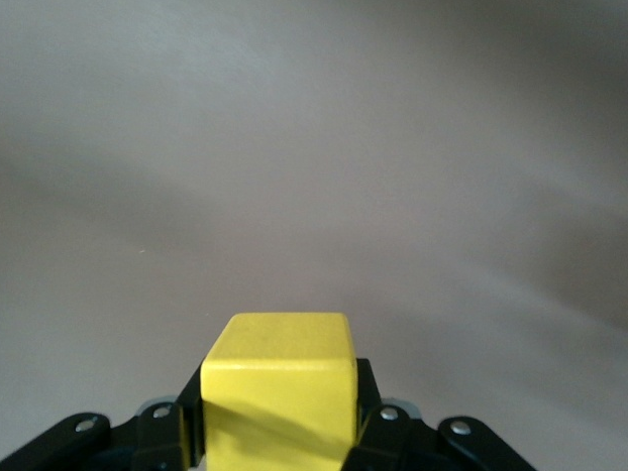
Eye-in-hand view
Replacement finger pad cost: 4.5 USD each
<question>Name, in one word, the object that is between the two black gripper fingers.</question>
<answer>Block</answer>
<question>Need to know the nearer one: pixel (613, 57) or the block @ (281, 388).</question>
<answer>The block @ (281, 388)</answer>
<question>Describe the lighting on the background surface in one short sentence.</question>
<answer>The lighting is uneven, with soft bright patches and blurry shadows.</answer>
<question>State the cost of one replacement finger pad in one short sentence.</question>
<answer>One replacement finger pad costs 4.5 USD.</answer>
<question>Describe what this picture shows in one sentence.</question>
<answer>A yellow block sits between the black fingers of a gripper, in front of a plain grey surface.</answer>
